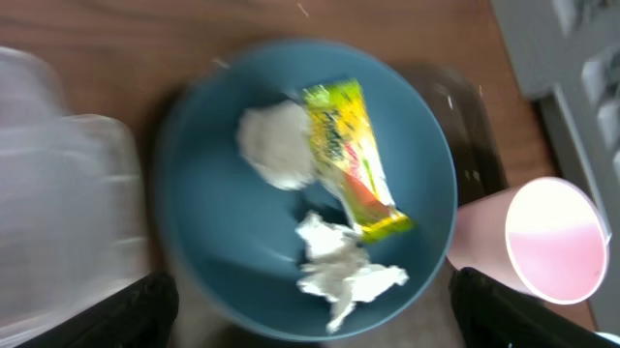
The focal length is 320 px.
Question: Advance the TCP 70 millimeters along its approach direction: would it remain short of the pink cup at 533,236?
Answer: yes

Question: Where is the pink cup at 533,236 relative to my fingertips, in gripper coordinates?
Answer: The fingertips will meet the pink cup at 533,236 after a gripper-frame move of 164 millimeters to the right, 70 millimeters down and 117 millimeters forward.

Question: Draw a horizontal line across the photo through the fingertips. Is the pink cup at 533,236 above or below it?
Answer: The pink cup at 533,236 appears above the fingertips in the photo.

